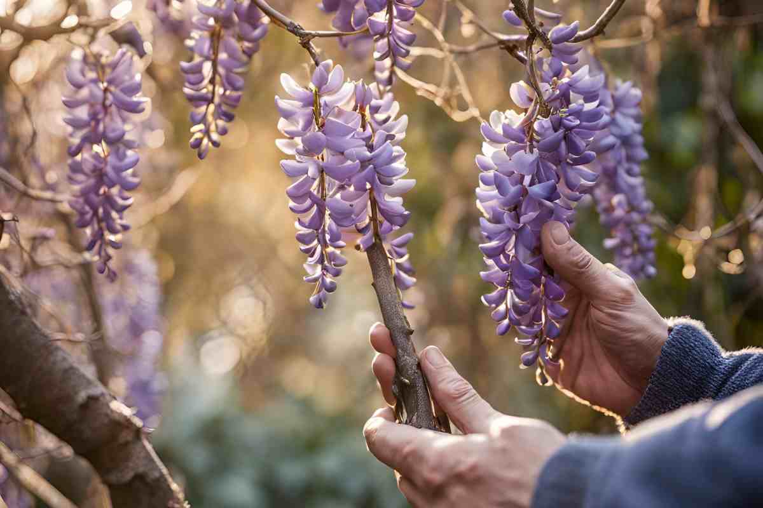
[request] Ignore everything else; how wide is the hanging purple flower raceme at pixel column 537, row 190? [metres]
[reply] Around 0.071 m
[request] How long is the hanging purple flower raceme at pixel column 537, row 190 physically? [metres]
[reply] Around 0.220 m
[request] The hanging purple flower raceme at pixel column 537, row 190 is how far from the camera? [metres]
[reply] Around 0.706 m
